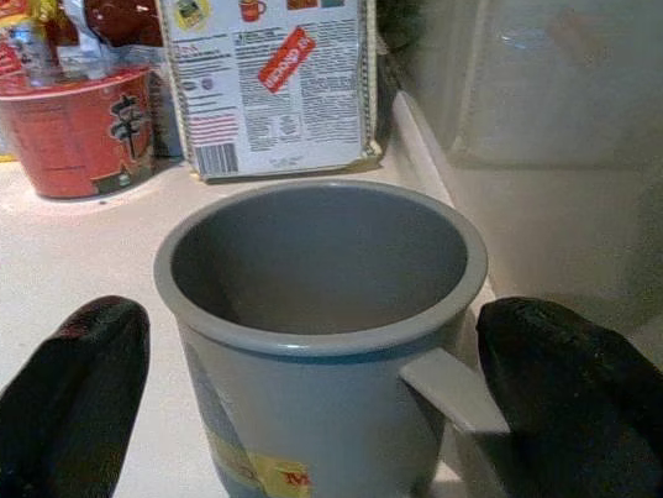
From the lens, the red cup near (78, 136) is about 14 inches away.
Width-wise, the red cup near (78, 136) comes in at 4 inches.
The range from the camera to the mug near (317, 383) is 4 inches.
